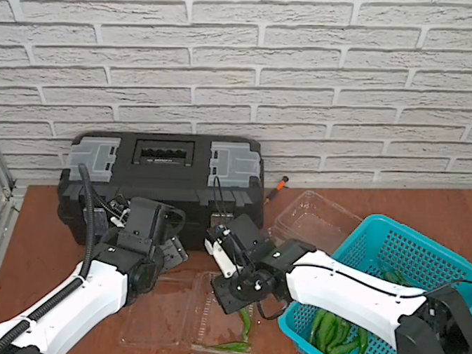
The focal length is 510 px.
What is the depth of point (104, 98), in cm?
109.7
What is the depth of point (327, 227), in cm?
116.5
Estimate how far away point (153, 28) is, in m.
0.97
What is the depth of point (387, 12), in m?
0.95
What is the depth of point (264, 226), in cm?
106.1
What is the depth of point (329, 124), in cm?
114.8
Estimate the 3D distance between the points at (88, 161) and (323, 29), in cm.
52.5
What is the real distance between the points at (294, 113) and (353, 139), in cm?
16.2
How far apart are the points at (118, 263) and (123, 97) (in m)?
0.56
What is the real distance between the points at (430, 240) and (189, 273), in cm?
48.3
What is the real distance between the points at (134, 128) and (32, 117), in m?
0.22
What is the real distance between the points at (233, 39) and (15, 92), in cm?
47.7
